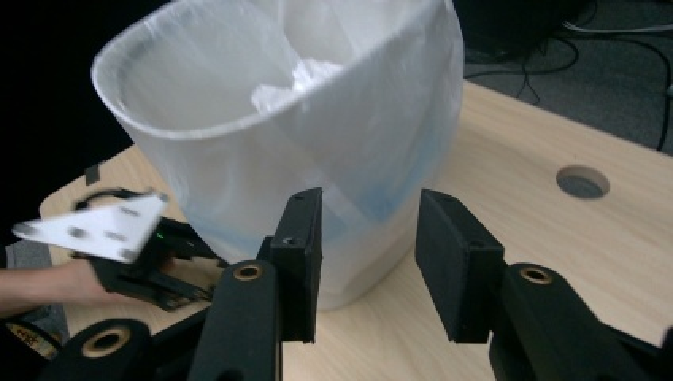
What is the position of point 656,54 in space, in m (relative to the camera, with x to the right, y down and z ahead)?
(1.372, -0.586, 1.466)

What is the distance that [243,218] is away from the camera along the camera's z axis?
196mm

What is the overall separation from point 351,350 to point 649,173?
0.361 m

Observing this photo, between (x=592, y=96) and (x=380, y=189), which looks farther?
(x=592, y=96)

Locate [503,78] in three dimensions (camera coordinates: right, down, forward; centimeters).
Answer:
(77.2, -51.8, 156.7)

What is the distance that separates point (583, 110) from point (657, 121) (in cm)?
23.0

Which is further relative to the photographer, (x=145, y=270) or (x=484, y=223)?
(x=484, y=223)

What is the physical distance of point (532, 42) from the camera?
5.292 ft

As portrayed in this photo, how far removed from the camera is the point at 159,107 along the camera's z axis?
24.7cm

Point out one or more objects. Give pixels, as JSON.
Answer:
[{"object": "paper", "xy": [302, 78]}]

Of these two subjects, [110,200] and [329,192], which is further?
[110,200]

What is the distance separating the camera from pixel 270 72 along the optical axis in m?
0.300

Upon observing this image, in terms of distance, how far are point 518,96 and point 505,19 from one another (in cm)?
35.2

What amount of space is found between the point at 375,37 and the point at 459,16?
163.6 centimetres

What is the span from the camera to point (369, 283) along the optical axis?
325 millimetres

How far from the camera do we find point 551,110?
4.540 ft

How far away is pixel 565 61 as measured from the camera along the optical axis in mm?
1556

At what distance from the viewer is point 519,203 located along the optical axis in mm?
367
